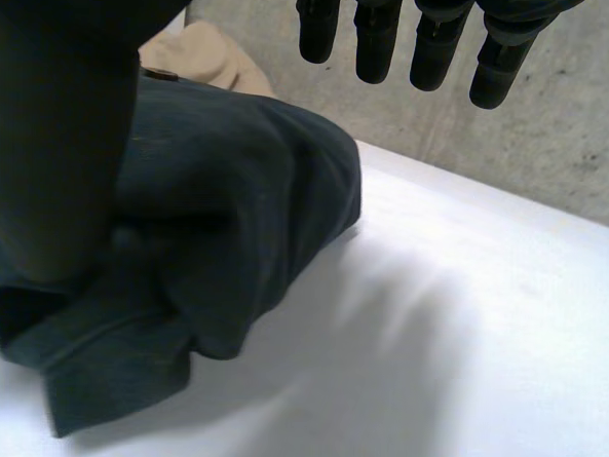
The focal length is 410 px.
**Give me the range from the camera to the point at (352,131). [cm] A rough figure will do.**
Estimated at 70 centimeters.

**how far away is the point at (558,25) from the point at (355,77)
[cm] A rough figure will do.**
29 centimeters

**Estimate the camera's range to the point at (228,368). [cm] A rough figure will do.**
About 23 centimeters.

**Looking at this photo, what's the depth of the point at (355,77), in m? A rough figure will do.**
About 0.67 meters.

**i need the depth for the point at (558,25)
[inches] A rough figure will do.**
Maybe 20 inches.

